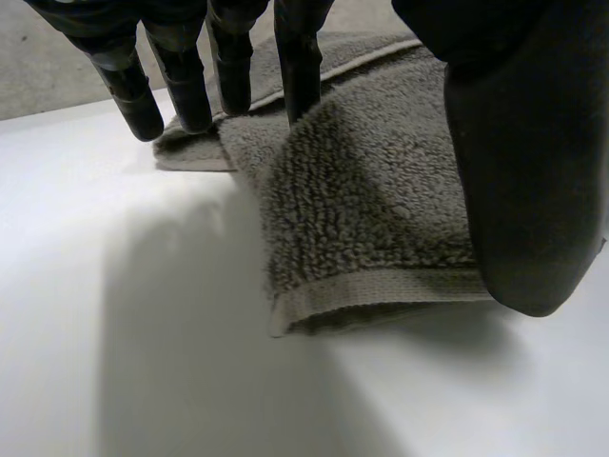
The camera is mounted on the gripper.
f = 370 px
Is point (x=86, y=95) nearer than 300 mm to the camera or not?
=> No.
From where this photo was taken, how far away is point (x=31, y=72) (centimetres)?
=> Around 54.6 cm.
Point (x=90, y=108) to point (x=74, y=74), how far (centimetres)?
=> Around 7.1 cm.
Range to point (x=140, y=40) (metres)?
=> Around 0.585 m.
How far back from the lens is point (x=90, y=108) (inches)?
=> Around 21.7 in.
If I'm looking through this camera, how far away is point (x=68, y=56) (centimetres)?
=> Around 55.6 cm.
